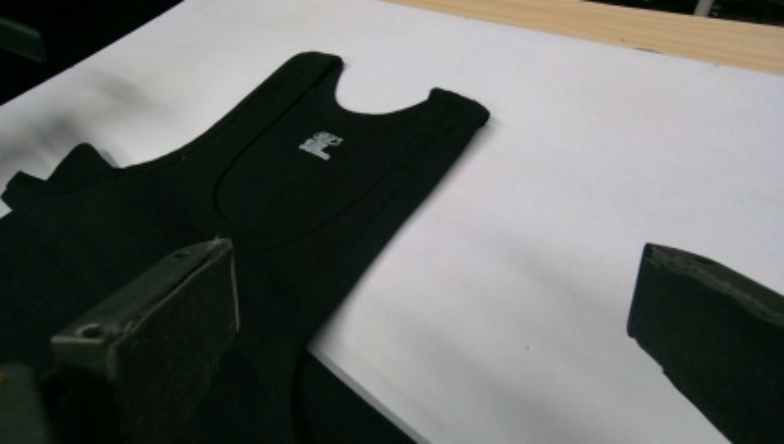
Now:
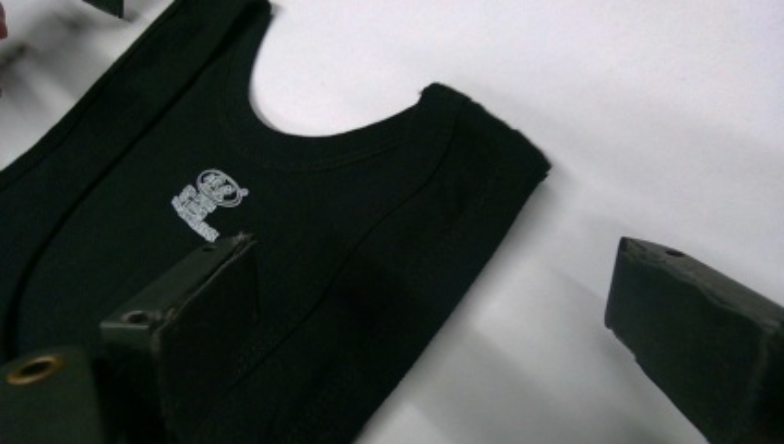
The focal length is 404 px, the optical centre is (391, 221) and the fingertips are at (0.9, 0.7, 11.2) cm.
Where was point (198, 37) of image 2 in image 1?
[303, 77]
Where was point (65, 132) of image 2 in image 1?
[227, 122]
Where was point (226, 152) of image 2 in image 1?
[328, 124]
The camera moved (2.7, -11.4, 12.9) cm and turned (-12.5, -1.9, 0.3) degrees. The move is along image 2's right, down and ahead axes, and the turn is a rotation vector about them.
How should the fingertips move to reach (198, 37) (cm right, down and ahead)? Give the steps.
Match in image 1: (303, 77)
Lens distortion: small
Without the rotation = (303, 77) rotated by (12.5, 1.9, -0.3) degrees = (307, -31)
Shift in x = 307 - 198 = 109 px
Pixels from centre = 307 - 391 = -84 px
Depth = (focal length × move right - pixels from centre × move ahead) / shift = (404 × 2.7 - (-84) × 12.9) / 109 = (1090.8 - (-1083.6)) / 109 = 2174.4 / 109 = 19.9 cm
Right of the camera ≈ -9.6 cm
Down from the camera ≈ -9.2 cm
From the fingertips = (right, down, depth) - fingertips = (-9.6, -9.2, 19.9) - (0.9, 0.7, 11.2) = (-10.5, -9.9, 8.7) cm
Between the fingers? no
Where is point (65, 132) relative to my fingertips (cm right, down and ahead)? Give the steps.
Match in image 1: (227, 122)
Lens distortion: small
Without the rotation = (227, 122) rotated by (12.5, 1.9, -0.3) degrees = (229, 25)
Shift in x = 229 - 65 = 164 px
Pixels from centre = 229 - 391 = -162 px
Depth = (focal length × move right - pixels from centre × move ahead) / shift = (404 × 2.7 - (-162) × 12.9) / 164 = (1090.8 - (-2089.8)) / 164 = 3180.6 / 164 = 19.4 cm
Right of the camera ≈ -15.8 cm
Down from the camera ≈ -4.4 cm
From the fingertips = (right, down, depth) - fingertips = (-15.8, -4.4, 19.4) - (0.9, 0.7, 11.2) = (-16.7, -5.1, 8.2) cm
Between the fingers? no
